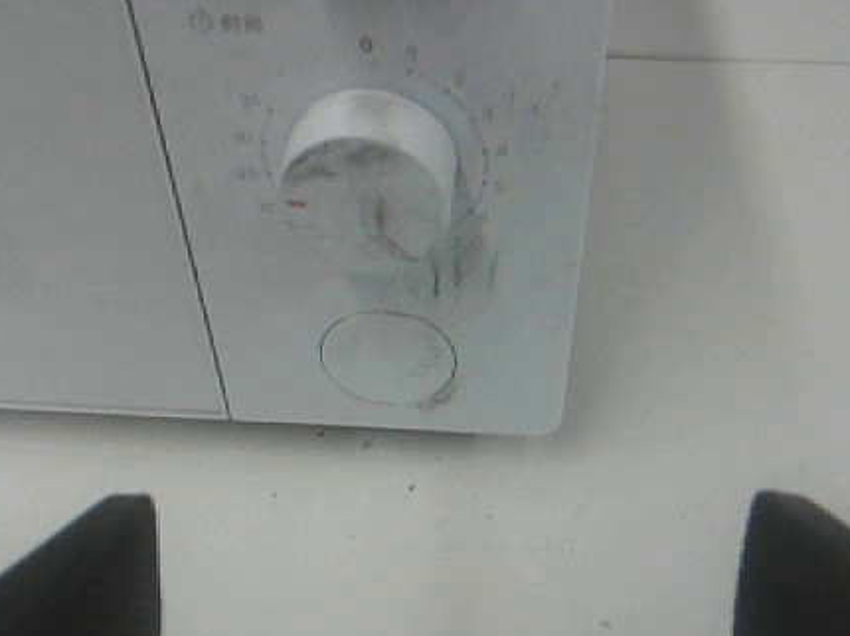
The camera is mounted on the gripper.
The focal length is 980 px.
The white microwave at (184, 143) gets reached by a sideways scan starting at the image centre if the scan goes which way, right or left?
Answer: left
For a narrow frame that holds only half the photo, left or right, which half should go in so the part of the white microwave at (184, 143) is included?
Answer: left
